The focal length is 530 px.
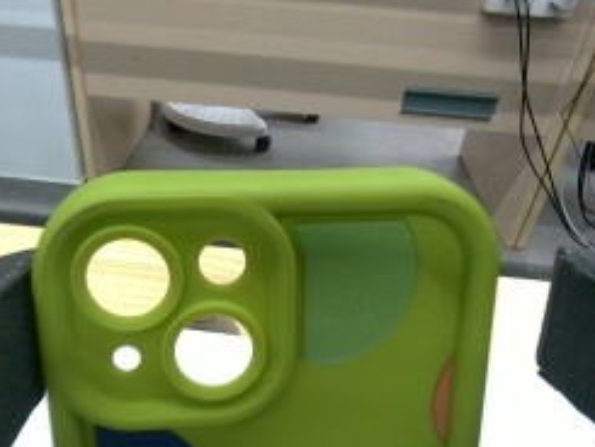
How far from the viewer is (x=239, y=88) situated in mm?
1282

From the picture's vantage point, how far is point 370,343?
0.302ft

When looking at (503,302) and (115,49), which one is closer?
(503,302)

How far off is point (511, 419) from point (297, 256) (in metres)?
0.193

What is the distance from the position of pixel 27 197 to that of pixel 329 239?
154.8cm

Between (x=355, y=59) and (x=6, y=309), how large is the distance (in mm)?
1230

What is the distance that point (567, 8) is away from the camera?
3.735ft

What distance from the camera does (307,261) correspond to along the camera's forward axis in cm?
8.8

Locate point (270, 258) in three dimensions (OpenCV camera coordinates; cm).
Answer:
(-0.4, 0.6, 8.5)

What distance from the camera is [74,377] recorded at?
0.084 meters

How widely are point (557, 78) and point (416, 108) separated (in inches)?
11.97

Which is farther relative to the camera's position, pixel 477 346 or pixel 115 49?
pixel 115 49

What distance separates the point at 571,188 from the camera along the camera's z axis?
1543 millimetres

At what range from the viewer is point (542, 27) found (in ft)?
3.828

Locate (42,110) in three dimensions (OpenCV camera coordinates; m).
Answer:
(-0.650, -0.288, 1.293)

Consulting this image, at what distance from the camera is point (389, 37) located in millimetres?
1197

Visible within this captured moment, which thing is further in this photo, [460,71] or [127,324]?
[460,71]

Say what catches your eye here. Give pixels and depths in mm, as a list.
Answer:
- green phone case (273, 370): 89 mm
